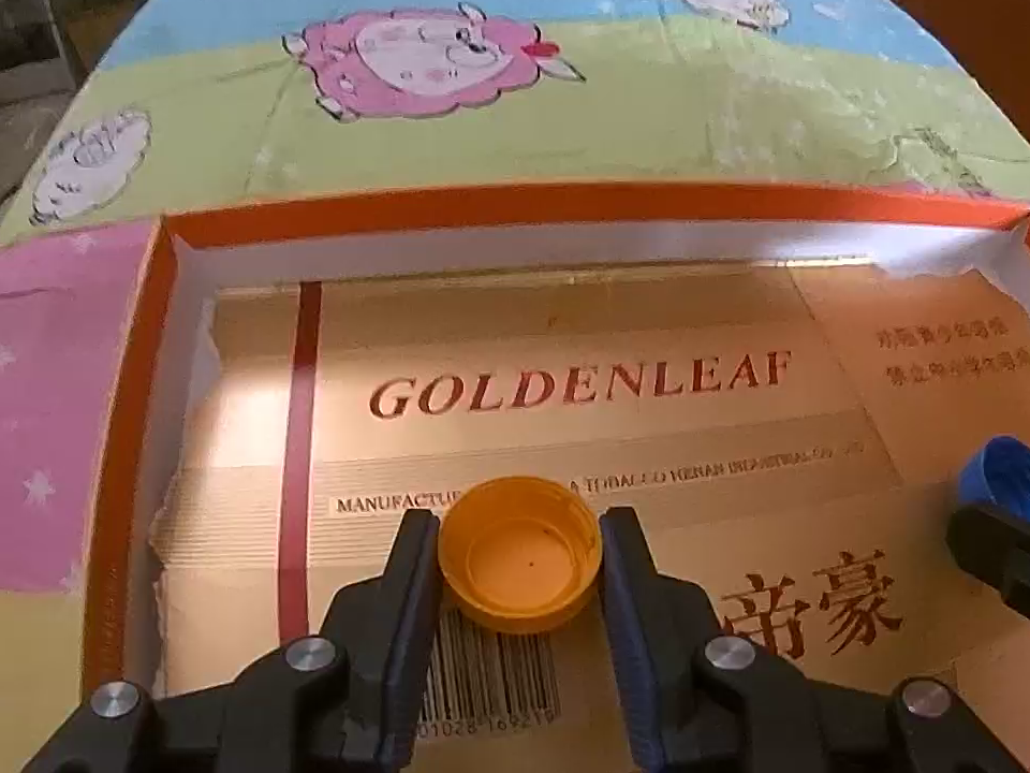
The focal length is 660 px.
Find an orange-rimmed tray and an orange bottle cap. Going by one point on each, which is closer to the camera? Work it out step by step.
Orange-rimmed tray: at (594, 204), depth ≈ 17.4 cm
Orange bottle cap: at (519, 569), depth ≈ 11.5 cm
Compare the depths: 11.5 < 17.4
Closer: orange bottle cap
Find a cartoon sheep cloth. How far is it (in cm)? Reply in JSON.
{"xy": [530, 59], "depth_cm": 27.2}
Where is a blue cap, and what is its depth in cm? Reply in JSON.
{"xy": [1002, 480], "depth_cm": 13.5}
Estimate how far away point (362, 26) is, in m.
0.28
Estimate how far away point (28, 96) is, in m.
1.31
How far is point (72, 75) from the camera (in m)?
1.30
